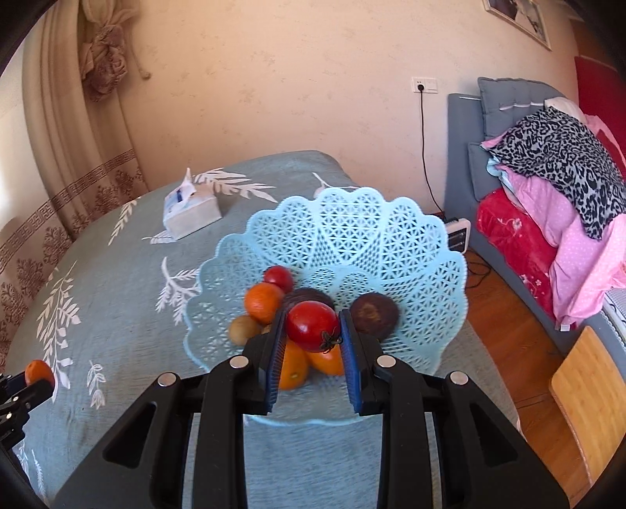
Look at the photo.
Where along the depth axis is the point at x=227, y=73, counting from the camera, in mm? Approximately 805 millimeters.
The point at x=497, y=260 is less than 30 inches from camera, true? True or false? false
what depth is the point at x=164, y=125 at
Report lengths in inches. The point at x=164, y=125 sits about 34.3 inches away.
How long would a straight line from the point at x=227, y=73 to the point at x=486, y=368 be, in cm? roughly 124.1 centimeters
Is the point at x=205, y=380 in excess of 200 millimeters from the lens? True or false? false
